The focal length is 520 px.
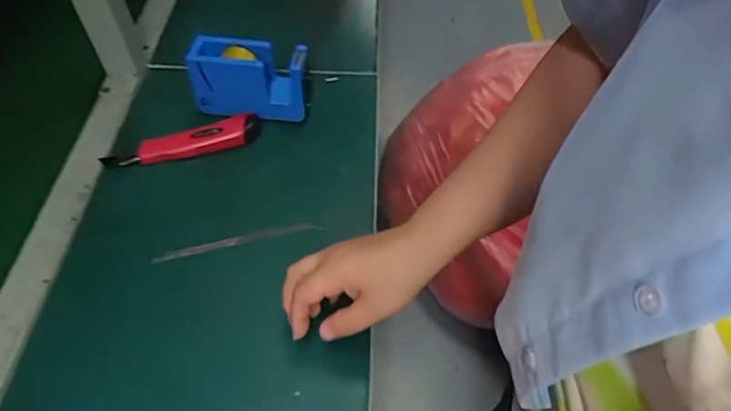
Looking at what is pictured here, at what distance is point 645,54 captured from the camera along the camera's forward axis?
0.678 feet

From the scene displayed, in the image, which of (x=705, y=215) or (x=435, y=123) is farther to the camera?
(x=435, y=123)

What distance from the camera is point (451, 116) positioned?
1253 millimetres

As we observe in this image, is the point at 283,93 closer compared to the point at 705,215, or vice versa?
the point at 705,215

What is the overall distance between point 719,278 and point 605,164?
65 millimetres

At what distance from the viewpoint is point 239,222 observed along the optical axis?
1.918 ft

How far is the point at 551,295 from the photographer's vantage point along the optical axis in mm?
238

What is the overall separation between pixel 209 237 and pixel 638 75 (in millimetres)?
465

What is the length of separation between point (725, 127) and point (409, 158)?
1083 mm

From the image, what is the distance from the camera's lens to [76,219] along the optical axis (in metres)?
0.534

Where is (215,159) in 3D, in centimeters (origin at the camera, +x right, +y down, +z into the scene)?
(-16.8, -5.2, 58.8)

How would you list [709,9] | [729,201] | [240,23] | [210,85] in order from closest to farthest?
[729,201]
[709,9]
[210,85]
[240,23]

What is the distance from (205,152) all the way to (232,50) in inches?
4.61

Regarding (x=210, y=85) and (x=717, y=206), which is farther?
(x=210, y=85)

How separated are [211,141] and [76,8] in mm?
203

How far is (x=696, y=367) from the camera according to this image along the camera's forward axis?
17.1cm

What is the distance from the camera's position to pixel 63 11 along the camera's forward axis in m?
0.567

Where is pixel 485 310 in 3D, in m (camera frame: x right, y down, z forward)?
(0.267, 0.233, 1.158)

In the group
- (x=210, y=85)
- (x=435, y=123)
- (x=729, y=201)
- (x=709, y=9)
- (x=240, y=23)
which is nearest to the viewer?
(x=729, y=201)

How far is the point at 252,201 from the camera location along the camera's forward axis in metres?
0.581

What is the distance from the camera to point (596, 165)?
215mm

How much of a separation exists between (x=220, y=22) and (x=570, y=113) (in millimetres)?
785

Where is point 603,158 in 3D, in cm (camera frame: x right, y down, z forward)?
(9.7, -1.9, 21.2)
